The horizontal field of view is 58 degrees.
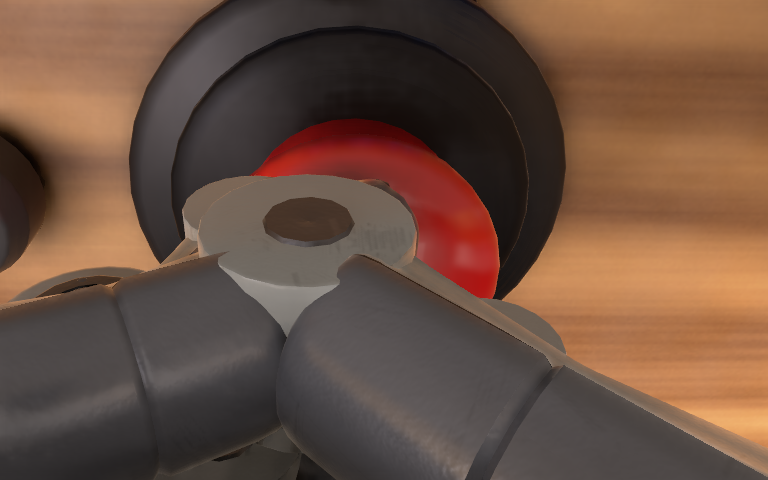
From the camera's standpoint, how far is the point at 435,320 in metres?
0.060

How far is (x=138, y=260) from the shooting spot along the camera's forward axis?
0.239 metres

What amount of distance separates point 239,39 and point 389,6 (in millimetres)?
42

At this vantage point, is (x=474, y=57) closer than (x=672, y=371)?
Yes

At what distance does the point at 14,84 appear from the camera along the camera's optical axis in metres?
0.203

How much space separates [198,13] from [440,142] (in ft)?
0.255

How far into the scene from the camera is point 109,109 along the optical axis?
0.209 meters

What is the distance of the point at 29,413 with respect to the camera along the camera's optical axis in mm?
56

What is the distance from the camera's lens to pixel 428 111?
197mm

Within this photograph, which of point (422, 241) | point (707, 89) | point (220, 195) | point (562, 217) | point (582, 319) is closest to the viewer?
point (220, 195)

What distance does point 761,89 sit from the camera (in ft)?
0.719

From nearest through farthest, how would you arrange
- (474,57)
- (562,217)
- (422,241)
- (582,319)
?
(422,241) < (474,57) < (562,217) < (582,319)

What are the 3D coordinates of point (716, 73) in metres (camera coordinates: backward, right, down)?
(-0.215, 0.103, -0.052)

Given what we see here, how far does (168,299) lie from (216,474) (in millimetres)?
31

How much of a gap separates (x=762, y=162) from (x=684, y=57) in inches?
2.02

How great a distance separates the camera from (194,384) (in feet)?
0.204

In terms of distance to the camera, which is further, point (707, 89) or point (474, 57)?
point (707, 89)

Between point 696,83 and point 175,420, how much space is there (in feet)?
0.671

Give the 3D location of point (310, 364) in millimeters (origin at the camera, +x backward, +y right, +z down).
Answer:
(-63, -7, 11)

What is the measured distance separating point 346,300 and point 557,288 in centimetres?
20.6

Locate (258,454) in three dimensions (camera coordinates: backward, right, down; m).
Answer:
(-0.086, -0.016, 0.027)

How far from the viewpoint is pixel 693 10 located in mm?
204
